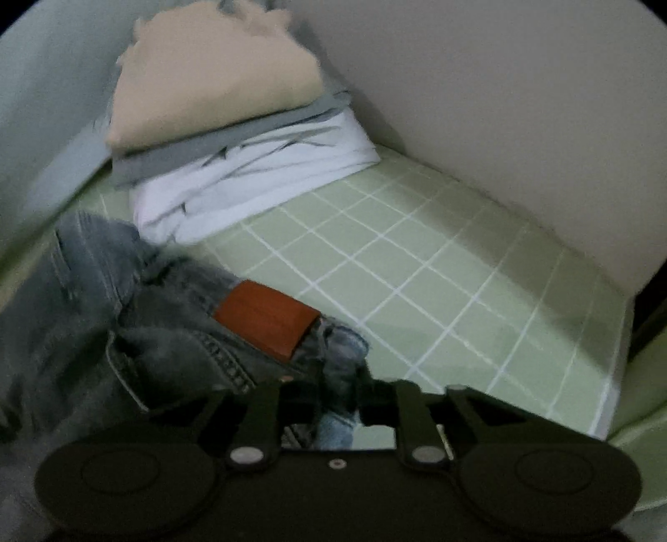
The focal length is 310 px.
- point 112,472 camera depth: 3.9cm
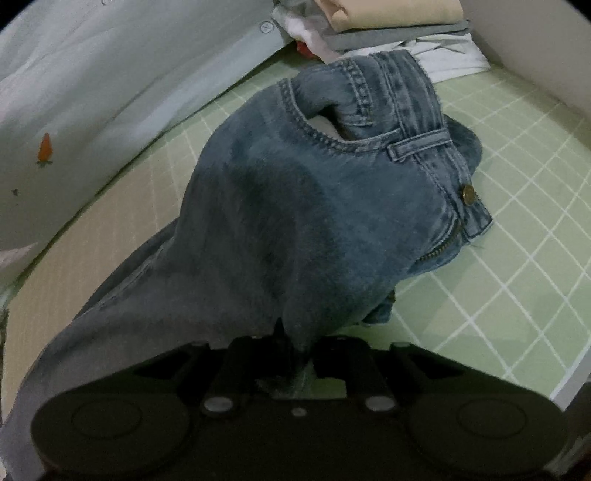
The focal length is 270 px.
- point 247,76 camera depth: 45.9cm
